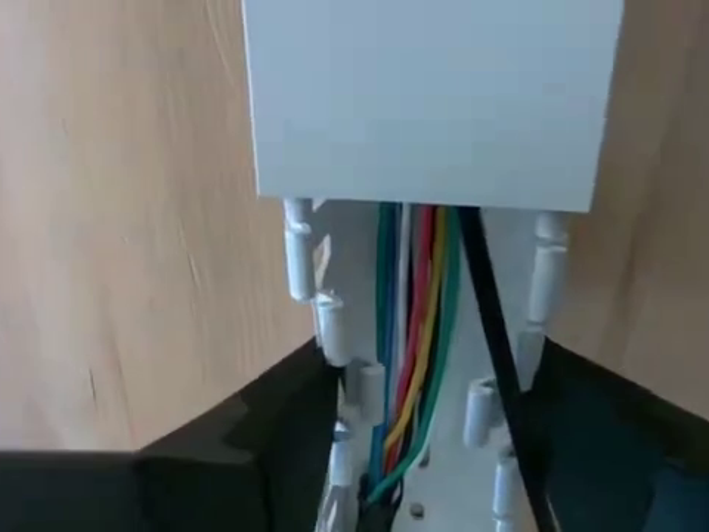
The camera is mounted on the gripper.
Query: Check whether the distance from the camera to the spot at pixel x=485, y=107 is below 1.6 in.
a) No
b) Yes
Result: a
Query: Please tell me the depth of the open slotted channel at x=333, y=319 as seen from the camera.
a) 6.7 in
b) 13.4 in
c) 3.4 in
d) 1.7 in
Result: c
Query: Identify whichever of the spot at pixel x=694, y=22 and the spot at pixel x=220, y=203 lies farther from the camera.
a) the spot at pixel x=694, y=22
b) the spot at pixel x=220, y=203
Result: b
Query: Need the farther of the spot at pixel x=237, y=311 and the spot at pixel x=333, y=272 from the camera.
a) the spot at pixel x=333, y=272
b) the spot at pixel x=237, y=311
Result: b
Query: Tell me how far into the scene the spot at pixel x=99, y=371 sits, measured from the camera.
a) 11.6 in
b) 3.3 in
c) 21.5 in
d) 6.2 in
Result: d
